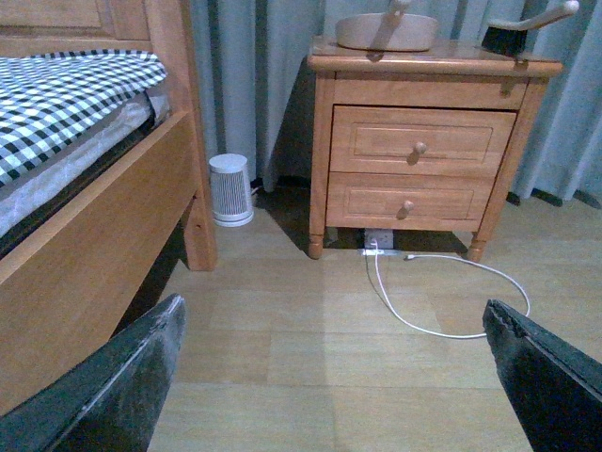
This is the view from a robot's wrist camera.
The nearer to the camera, of the point at [431, 409] and the point at [580, 150], is the point at [431, 409].
The z-distance from the camera to the point at [234, 95] is one hundred five centimetres.
The estimated distance from the point at [282, 239] to the point at [121, 426] is one hundred centimetres.
From the viewpoint of this photo, the point at [121, 426] is seven centimetres away.
